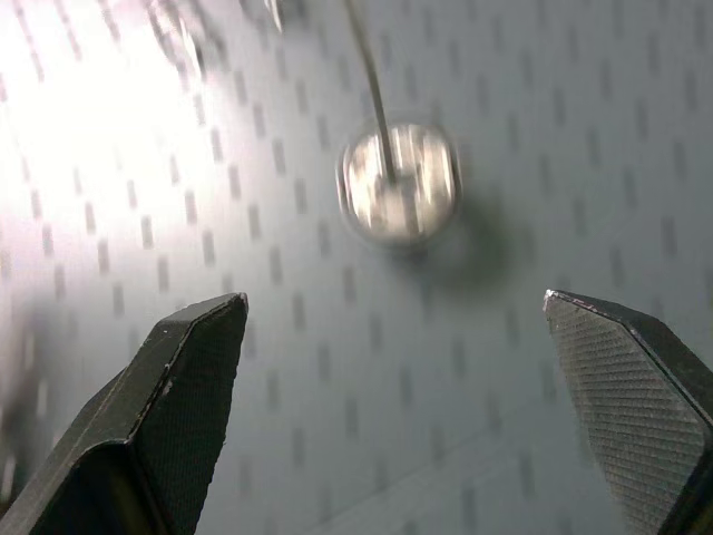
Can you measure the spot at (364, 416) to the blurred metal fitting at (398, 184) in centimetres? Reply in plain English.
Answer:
The spot at (364, 416) and the blurred metal fitting at (398, 184) sit about 10 cm from each other.
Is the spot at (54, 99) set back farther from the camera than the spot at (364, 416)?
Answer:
Yes.
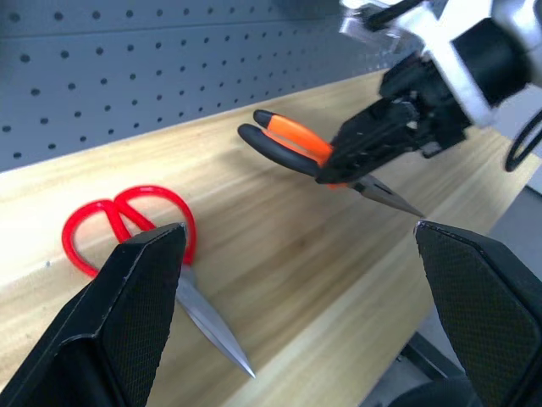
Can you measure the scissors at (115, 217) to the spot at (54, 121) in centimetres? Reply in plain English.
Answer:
The scissors at (115, 217) and the spot at (54, 121) sit about 10 cm from each other.
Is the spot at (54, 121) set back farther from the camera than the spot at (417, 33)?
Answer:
Yes.
